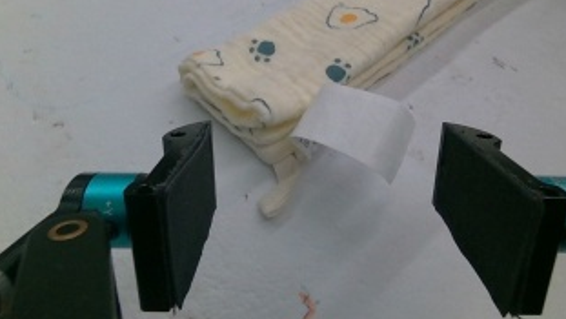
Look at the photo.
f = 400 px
How long is it, the single white tag? In m, please. No need to be exact.
Answer:
0.04 m
